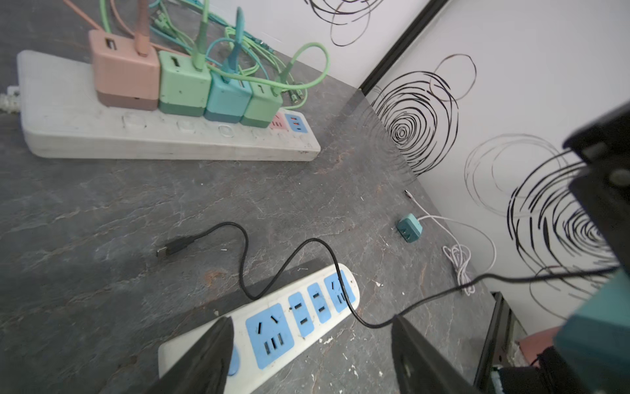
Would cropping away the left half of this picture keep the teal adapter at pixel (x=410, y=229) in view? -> Yes
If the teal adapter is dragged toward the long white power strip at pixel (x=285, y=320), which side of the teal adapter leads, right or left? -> Left
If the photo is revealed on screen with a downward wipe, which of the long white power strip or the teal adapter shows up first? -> The teal adapter
